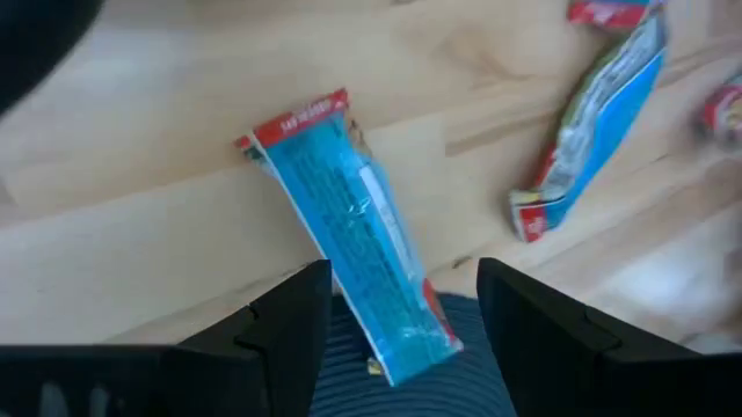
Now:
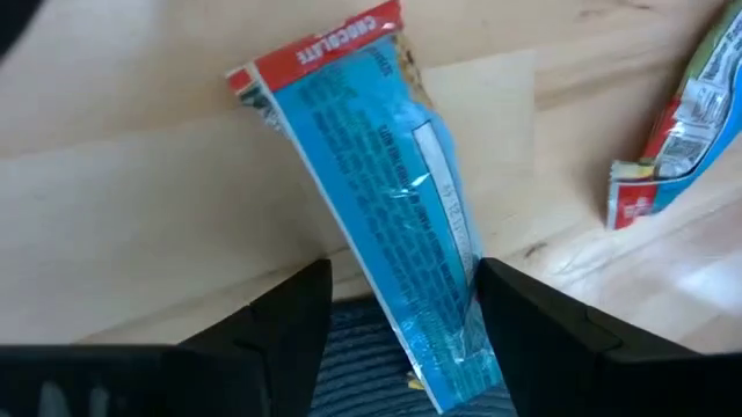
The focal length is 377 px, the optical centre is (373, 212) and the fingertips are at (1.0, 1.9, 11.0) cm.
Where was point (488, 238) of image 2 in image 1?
[424, 252]
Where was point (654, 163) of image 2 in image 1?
[539, 191]
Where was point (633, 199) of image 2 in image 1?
[532, 218]
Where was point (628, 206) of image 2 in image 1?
[531, 224]
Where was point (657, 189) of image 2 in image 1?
[545, 210]
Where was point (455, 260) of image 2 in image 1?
[393, 257]
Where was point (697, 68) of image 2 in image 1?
[568, 119]
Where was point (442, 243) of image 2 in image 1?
[383, 246]
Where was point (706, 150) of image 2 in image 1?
[575, 179]
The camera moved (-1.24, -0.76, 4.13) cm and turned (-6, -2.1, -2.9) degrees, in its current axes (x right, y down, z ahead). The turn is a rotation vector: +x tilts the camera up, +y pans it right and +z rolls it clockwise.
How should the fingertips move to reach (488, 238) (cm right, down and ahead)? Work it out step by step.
Match in image 1: (424, 252)
Lens distortion: small
Corrected for the turn = (424, 252) rotated by (6, 2.1, 2.9) degrees = (437, 215)
Parallax in x = 437 - 488 = -51 px
Pixels from centre = 437 - 373 = 64 px
Depth = (focal length * move right - pixels from centre * move ahead) / parallax = (377 * (-1.24) - 64 * 4.13) / (-51) = (-467.48 - 264.32) / (-51) = -731.8 / (-51) = 14.3 cm
Right of the camera = (x - centre x) * depth / focal length = (488 - 373) * 14.3 / 377 = 4.4 cm
Down from the camera = (y - centre y) * depth / focal length = (238 - 212) * 14.3 / 377 = 1.0 cm
Offset = (right, down, depth) - fingertips = (4.4, 1.0, 14.3) - (1.0, 1.9, 11.0) = (3.4, -0.9, 3.3) cm
Is that point where the fingertips would close? no
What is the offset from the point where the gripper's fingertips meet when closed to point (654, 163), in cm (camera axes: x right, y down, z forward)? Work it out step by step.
Match in image 1: (539, 191)
Lens distortion: small
Corrected for the turn = (539, 191) rotated by (6, 2.1, 2.9) degrees = (560, 159)
Parallax in x = 560 - 654 = -94 px
Pixels from centre = 560 - 373 = 187 px
Depth = (focal length * move right - pixels from centre * move ahead) / parallax = (377 * (-1.24) - 187 * 4.13) / (-94) = (-467.48 - 772.31) / (-94) = -1239.79 / (-94) = 13.2 cm
Right of the camera: about 10.0 cm
Down from the camera: about -1.7 cm
Offset = (right, down, depth) - fingertips = (10.0, -1.7, 13.2) - (1.0, 1.9, 11.0) = (9.0, -3.6, 2.2) cm
Is that point where the fingertips would close? no
